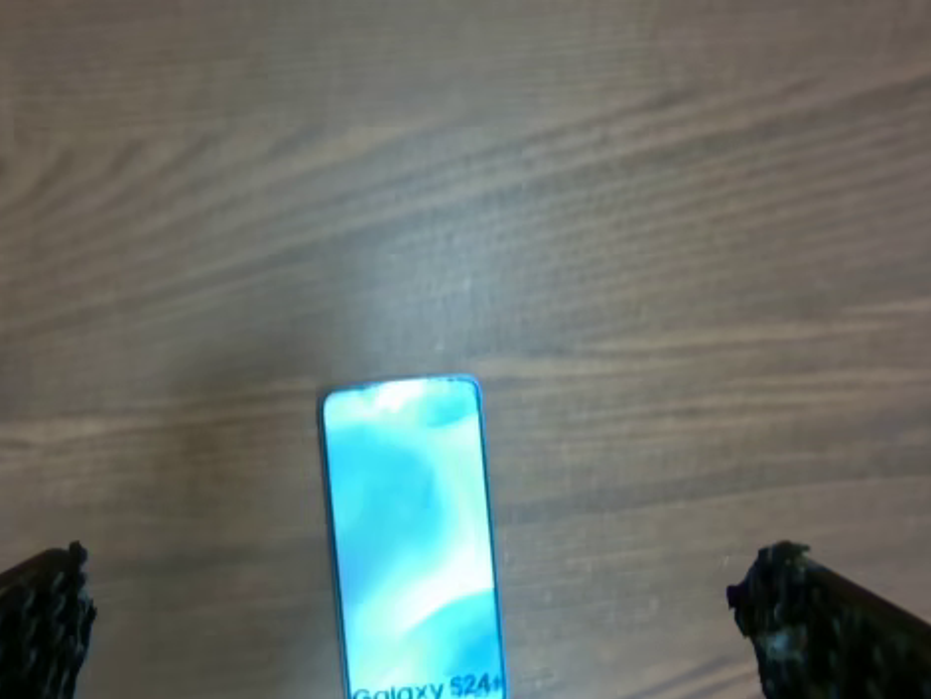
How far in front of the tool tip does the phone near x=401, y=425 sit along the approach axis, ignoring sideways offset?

19 centimetres.

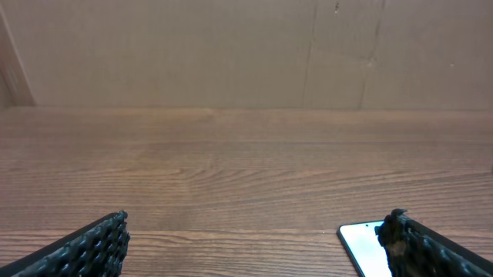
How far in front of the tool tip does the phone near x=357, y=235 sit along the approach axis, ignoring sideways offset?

14 centimetres.

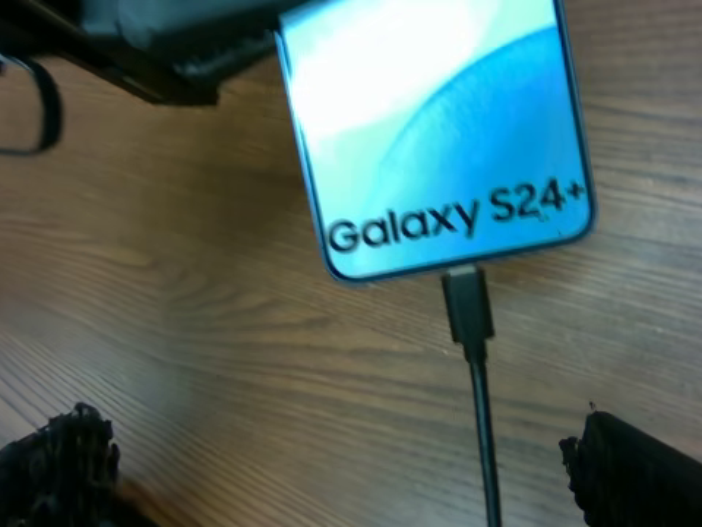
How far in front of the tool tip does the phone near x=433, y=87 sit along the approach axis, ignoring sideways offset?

6 centimetres.

